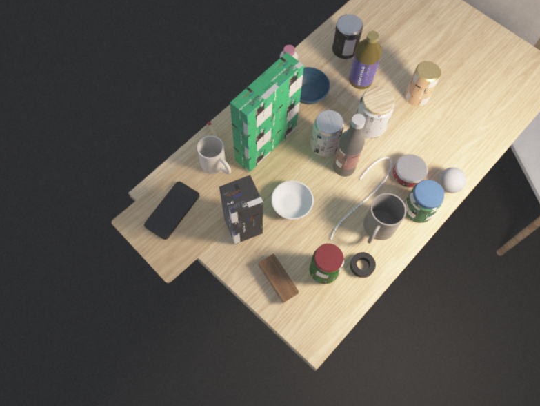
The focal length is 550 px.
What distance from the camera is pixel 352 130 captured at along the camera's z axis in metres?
1.257

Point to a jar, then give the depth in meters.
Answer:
[326,263], 1.228 meters

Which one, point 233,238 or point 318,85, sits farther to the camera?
point 318,85

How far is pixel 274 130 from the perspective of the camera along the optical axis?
136.9 cm

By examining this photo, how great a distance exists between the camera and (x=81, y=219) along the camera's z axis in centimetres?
231.9

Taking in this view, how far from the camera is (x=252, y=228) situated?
1.298 meters

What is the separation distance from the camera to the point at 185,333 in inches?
84.13

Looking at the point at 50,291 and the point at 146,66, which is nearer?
the point at 50,291

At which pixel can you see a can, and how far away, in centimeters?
(410, 170), 140.5 centimeters

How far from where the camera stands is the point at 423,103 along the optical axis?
1.514 meters

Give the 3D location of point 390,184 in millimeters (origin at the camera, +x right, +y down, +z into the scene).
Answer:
(314, -50, 1427)

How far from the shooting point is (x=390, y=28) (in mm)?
1633

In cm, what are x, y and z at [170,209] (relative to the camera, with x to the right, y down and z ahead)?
(-25.3, 1.7, 137.7)

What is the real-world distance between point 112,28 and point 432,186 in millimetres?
2023

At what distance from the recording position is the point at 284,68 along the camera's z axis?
4.049ft

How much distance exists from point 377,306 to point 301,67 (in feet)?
4.102

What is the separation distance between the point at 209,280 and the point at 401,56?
1161mm

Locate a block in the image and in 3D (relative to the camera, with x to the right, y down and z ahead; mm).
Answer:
[278,278], at (20, 180, 1297)

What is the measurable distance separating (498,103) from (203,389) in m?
1.429

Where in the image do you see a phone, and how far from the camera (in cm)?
(172, 210), 137.6 cm
